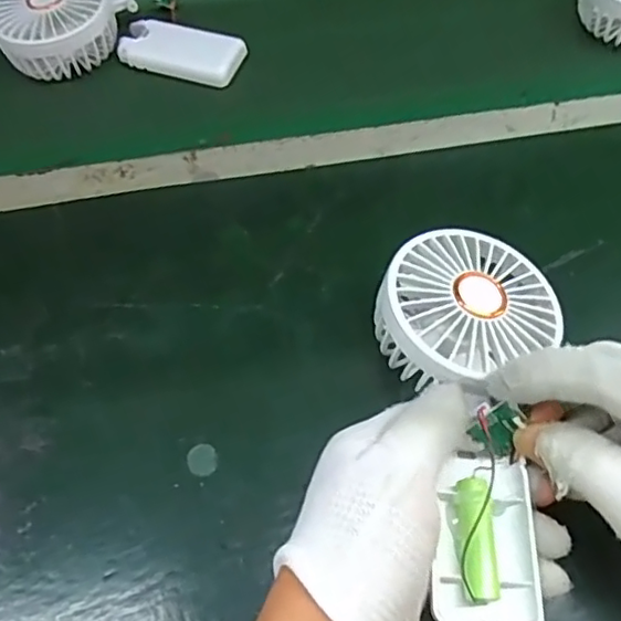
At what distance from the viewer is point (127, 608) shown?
0.311 metres

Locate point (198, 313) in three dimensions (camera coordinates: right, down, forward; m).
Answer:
(-0.065, 0.002, 0.380)

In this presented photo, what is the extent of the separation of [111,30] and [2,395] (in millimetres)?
291

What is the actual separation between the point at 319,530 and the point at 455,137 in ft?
0.944

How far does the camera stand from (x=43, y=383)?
36.4 cm

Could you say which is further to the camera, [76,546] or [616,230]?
[616,230]

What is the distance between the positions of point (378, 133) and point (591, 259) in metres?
0.161

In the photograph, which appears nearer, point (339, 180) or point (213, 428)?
point (213, 428)

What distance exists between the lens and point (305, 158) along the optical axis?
1.416ft

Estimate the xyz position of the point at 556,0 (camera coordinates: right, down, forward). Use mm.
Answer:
(183, -231, 490)

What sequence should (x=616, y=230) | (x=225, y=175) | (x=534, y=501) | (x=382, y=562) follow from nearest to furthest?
(x=382, y=562), (x=534, y=501), (x=616, y=230), (x=225, y=175)

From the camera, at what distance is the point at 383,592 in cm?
22.9

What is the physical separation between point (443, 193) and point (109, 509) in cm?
26.1

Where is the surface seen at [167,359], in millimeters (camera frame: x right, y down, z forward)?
(-79, 27, 364)

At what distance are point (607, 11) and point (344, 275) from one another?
0.277m

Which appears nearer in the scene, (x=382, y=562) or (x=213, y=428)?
(x=382, y=562)

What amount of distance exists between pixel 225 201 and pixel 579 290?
0.217 m

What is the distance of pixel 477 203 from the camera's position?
40.0 centimetres

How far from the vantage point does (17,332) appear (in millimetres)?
381

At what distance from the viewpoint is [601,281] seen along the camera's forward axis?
37.1 cm

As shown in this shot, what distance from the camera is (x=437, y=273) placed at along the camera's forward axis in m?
0.321

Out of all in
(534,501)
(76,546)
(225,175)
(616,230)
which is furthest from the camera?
(225,175)

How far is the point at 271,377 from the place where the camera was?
36.1 cm
